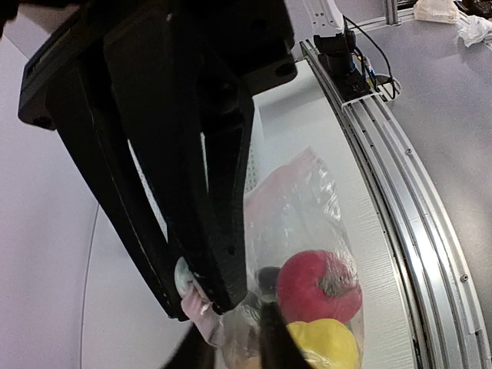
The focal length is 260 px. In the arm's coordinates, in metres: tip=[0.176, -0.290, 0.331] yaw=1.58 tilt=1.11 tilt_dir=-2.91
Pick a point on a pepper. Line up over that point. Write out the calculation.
Pepper: at (324, 347)
Where the gripper would land: (237, 315)
Error right in the image ≈ 0.020 m
Error up in the image ≈ -0.019 m
Image right, in the arm's axes = (cos(yaw), sin(yaw)) = (cos(1.58), sin(1.58)) = (-0.009, 1.000)
Image up, in the arm's axes = (-sin(yaw), cos(yaw)) = (-1.000, -0.009)
Move = error right × image right + error up × image up = 0.020 × (-0.009, 1.000) + (-0.019) × (-1.000, -0.009) = (0.019, 0.020) m
New position = tip + move = (0.176, -0.290) + (0.019, 0.020) = (0.195, -0.270) m
Length of the move = √(0.019² + 0.020²) = 0.028 m
Already lined up (within 0.02 m)? 0.028 ≥ 0.02, so no
